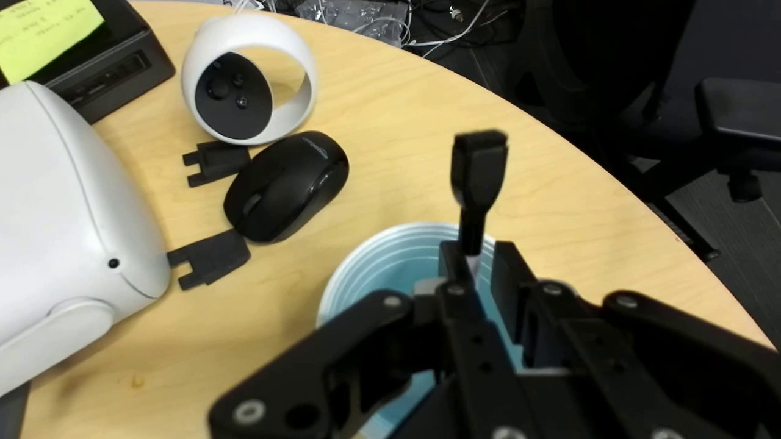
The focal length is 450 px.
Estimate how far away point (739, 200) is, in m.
0.796
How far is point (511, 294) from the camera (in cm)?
14.3
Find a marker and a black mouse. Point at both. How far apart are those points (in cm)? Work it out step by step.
Marker: at (479, 170), depth: about 14.9 cm
Black mouse: at (285, 183), depth: about 30.4 cm
Gap in the image plane: about 10.2 cm
Depth gap = 30.4 - 14.9 = 15.5 cm
Total distance = sqrt(gap in the image plane^2 + depth gap^2) = sqrt(10.2^2 + 15.5^2) = 18.6 cm
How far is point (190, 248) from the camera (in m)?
0.302
